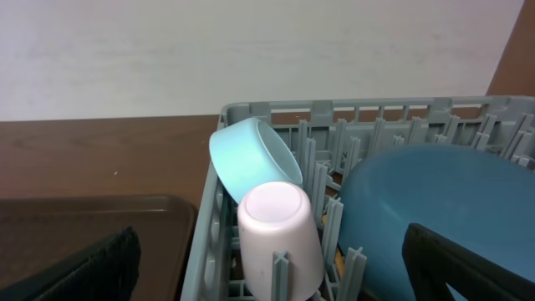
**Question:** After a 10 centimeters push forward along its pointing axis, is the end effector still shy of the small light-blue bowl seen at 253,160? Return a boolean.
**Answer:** True

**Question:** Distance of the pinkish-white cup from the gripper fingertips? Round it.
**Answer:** Roughly 10 centimeters

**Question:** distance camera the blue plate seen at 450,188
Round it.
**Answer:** Roughly 22 centimeters

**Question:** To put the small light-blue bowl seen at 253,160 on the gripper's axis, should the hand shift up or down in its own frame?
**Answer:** Down

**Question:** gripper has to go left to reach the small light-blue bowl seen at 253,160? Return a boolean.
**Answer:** True

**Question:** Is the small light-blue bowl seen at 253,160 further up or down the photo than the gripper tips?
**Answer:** Up

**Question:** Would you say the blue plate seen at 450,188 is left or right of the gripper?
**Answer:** Right

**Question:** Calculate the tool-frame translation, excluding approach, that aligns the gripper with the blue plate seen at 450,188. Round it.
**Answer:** 15 centimeters right, 5 centimeters down

